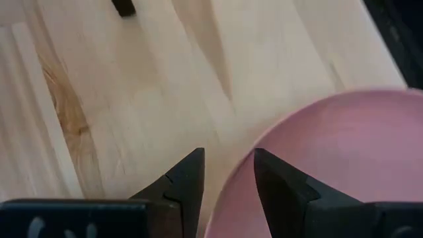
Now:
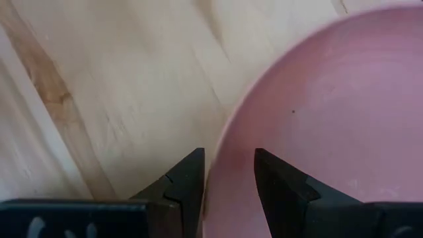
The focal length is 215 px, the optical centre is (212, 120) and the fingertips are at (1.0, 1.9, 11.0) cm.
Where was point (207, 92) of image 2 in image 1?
[212, 139]
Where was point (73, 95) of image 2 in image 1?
[91, 127]
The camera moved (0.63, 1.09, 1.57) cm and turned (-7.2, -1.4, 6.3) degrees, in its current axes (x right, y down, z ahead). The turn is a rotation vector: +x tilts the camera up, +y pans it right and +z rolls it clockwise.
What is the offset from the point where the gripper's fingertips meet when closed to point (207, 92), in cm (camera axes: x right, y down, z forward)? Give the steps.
In image 1: (212, 139)
Lens distortion: small
Corrected for the turn = (212, 139) rotated by (7.2, 1.4, -6.3) degrees = (218, 112)
Shift in y = 112 - 92 = 20 px
Pixels from centre = 112 - 120 = -8 px
Depth = (focal length * move down - pixels from centre * move ahead) / shift = (215 * 1.09 - (-8) * 1.57) / 20 = (234.35 - (-12.56)) / 20 = 246.91 / 20 = 12.3 cm
Right of the camera = (x - centre x) * depth / focal length = (207 - 212) * 12.3 / 215 = -0.3 cm
Down from the camera = (y - centre y) * depth / focal length = (92 - 120) * 12.3 / 215 = -1.6 cm
From the fingertips = (right, down, depth) - fingertips = (-0.3, -1.6, 12.3) - (1.0, 1.9, 11.0) = (-1.3, -3.5, 1.3) cm
Between the fingers? no
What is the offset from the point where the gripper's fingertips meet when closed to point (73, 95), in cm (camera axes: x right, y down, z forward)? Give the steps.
In image 1: (91, 127)
Lens distortion: small
Corrected for the turn = (91, 127) rotated by (7.2, 1.4, -6.3) degrees = (98, 113)
Shift in x = 98 - 73 = 25 px
Pixels from centre = 98 - 212 = -114 px
Depth = (focal length * move right - pixels from centre * move ahead) / shift = (215 * 0.63 - (-114) * 1.57) / 25 = (135.45 - (-178.98)) / 25 = 314.43 / 25 = 12.6 cm
Right of the camera: about -8.3 cm
Down from the camera: about -1.5 cm
From the fingertips = (right, down, depth) - fingertips = (-8.3, -1.5, 12.6) - (1.0, 1.9, 11.0) = (-9.3, -3.4, 1.6) cm
Between the fingers? no
